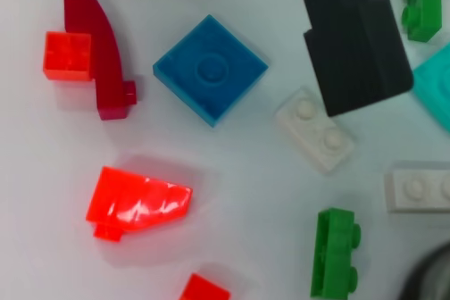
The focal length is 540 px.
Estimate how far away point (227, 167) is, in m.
0.211
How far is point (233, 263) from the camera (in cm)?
20.1
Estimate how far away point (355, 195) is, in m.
0.219
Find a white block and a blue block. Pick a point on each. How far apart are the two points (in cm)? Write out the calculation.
White block: at (302, 116), depth ~ 22.2 cm
Blue block: at (209, 70), depth ~ 20.8 cm
Difference across the image ~ 4.0 cm
Depth difference = 22.2 - 20.8 = 1.4 cm
Distance = sqrt(difference across the image**2 + depth difference**2) = sqrt(4.0**2 + 1.4**2) = 4.2 cm
